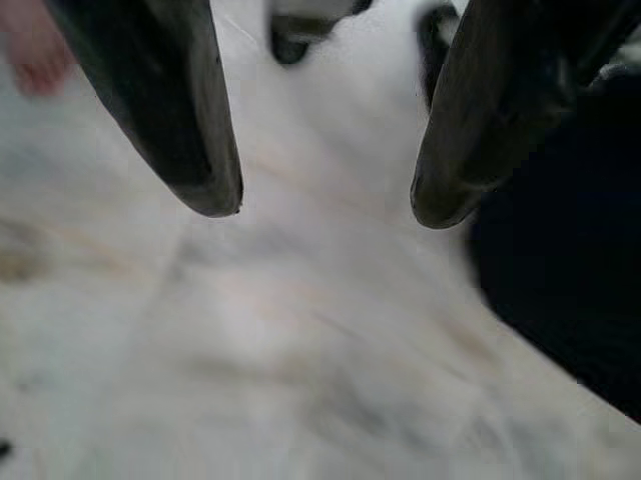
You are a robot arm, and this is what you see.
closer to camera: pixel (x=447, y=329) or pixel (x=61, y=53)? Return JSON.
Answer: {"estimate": "pixel (x=61, y=53)"}
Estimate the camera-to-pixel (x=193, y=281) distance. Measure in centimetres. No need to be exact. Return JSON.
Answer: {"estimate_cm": 63}
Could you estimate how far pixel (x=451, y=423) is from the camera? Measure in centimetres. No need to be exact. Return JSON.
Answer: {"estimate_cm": 71}
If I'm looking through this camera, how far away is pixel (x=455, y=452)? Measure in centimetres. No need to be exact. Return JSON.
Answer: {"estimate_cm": 72}
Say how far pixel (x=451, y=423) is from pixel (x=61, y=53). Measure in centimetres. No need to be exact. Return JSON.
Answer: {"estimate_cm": 84}
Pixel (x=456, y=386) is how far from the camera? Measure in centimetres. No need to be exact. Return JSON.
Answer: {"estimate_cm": 71}
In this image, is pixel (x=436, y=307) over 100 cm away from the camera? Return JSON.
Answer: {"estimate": false}
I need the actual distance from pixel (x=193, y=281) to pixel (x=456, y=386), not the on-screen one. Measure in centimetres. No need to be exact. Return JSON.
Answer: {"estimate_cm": 49}
